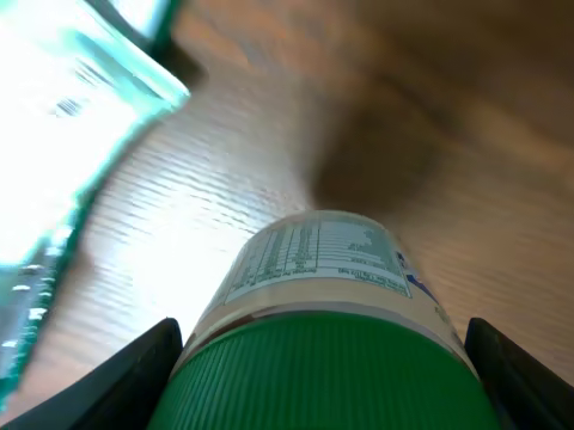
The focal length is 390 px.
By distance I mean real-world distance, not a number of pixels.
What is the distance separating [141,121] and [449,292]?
0.526 ft

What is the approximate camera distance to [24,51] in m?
0.140

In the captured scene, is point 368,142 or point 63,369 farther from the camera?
point 63,369

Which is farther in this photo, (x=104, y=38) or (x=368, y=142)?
(x=368, y=142)

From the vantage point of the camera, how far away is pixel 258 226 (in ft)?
0.613

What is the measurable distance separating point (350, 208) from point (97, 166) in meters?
0.109

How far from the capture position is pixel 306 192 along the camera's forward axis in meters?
0.180

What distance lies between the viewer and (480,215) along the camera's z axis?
175 mm

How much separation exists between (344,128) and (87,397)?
0.137m

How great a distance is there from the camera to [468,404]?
6.1cm

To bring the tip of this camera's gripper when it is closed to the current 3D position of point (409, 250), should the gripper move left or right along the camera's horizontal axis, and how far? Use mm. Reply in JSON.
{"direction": "right", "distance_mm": 51}

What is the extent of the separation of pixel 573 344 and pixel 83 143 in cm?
25.0

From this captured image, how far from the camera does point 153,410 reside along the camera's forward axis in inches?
2.99

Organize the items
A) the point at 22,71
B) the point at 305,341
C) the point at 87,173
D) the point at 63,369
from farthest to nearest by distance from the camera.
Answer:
the point at 63,369 → the point at 87,173 → the point at 22,71 → the point at 305,341

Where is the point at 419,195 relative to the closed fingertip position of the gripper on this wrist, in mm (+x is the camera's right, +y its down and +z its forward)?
(53, -44, 81)

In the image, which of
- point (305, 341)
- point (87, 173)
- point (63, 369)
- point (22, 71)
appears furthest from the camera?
point (63, 369)

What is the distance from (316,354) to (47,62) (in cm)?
14.2

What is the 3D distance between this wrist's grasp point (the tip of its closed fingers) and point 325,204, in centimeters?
9.5

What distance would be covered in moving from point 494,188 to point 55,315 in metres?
0.229

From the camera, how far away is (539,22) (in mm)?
150

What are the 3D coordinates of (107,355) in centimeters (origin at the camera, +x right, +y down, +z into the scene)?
(-9.6, 7.5, 21.6)

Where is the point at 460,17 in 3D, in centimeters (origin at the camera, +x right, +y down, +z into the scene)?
(7.2, -8.1, 15.3)

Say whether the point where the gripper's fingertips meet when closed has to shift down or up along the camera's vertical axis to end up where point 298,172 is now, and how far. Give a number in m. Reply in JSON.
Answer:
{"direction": "up", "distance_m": 0.054}

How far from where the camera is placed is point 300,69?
0.540ft

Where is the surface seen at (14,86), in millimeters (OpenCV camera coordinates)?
(-95, -45, 144)

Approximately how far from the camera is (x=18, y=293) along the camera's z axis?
0.631 feet

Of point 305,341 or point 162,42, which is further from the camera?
point 162,42
